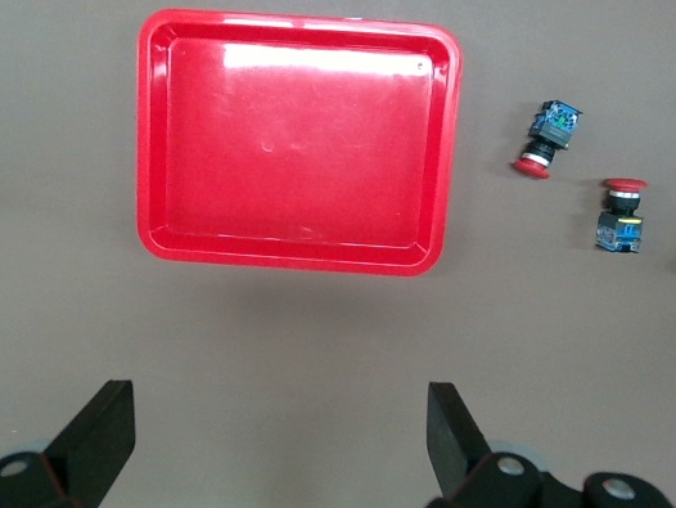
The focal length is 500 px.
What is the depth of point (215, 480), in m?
0.629
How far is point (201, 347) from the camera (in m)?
0.594
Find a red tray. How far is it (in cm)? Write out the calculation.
Pixel: (297, 134)
Edges: (137, 131), (451, 152)
Size in the image = √((451 − 137)² + (152 − 131)²) = 315 px
Actual size ≈ 32.8 cm
Depth = focal length × actual size / size in the image = 500 × 32.8 / 315 = 52.1 cm
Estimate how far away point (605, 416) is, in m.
0.599
